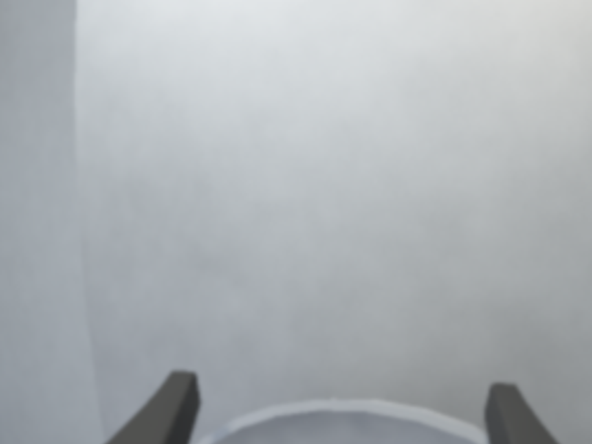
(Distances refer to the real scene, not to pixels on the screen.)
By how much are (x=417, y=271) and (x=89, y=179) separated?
5.82 inches

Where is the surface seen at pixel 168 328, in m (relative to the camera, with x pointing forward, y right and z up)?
(0.230, -0.053, -0.043)

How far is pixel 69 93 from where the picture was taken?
56.30 inches

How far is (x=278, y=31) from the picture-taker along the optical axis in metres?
0.200

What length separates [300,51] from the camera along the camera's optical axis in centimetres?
19.7

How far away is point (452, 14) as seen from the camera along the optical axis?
175 millimetres

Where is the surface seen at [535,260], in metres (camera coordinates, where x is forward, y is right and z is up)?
(0.169, 0.075, -0.011)

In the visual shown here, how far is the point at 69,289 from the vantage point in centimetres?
147.6

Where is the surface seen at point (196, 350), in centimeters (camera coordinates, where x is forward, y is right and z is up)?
(22.4, -4.0, -5.1)

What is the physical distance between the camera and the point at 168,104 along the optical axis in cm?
22.2

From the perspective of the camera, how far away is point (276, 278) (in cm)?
20.7

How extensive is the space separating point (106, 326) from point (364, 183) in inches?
5.28

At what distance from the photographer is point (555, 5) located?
160mm

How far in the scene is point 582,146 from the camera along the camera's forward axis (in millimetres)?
161
